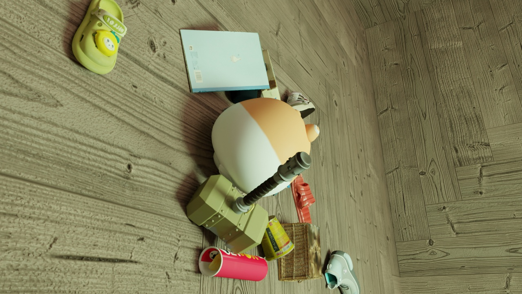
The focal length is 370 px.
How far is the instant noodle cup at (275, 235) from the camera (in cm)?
115.2
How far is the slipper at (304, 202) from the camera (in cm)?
145.8
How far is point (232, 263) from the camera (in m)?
0.935
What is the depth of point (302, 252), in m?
1.202
